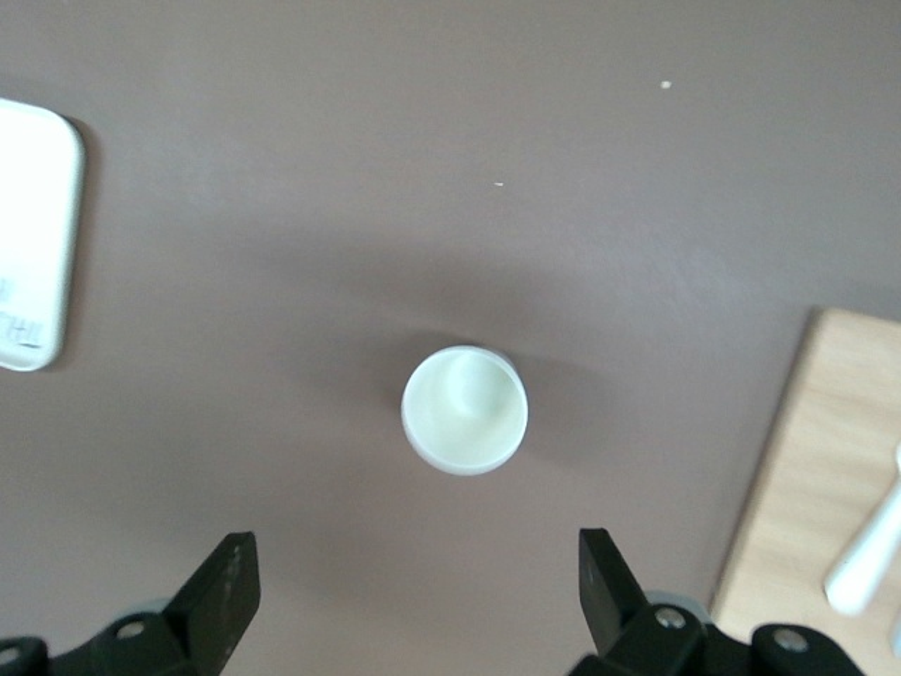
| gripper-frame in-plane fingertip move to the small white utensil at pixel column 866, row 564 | right 28.4 cm, down 10.9 cm |
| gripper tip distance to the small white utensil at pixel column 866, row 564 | 35.3 cm |
